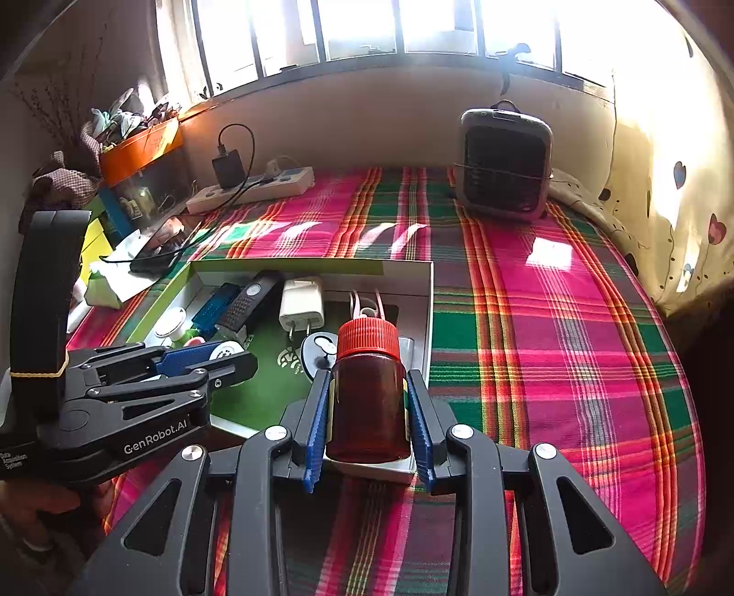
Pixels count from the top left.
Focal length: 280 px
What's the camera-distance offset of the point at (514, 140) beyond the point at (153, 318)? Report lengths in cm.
3.7cm
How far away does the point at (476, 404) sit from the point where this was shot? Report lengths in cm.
15.7cm
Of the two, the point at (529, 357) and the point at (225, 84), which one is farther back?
the point at (225, 84)
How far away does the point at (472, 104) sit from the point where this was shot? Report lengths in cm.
37.3cm
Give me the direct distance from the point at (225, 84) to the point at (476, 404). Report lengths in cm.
73.5cm
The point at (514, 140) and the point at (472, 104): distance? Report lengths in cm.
20.3cm
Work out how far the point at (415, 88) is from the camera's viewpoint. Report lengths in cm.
38.0cm
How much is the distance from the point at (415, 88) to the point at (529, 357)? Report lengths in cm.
45.1cm
